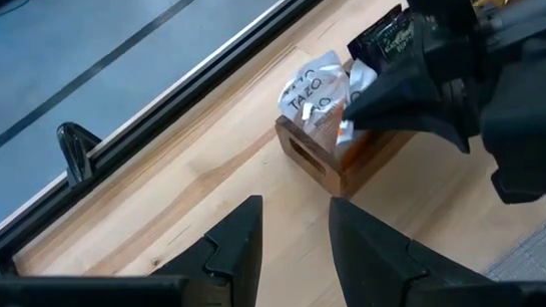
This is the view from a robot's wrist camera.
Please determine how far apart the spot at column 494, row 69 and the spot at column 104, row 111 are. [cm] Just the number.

169.1

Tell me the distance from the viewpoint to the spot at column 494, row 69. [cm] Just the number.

16.7

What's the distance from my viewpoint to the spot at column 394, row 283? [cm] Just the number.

6.4

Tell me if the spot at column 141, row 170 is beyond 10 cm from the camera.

yes

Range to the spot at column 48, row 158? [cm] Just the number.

151.1

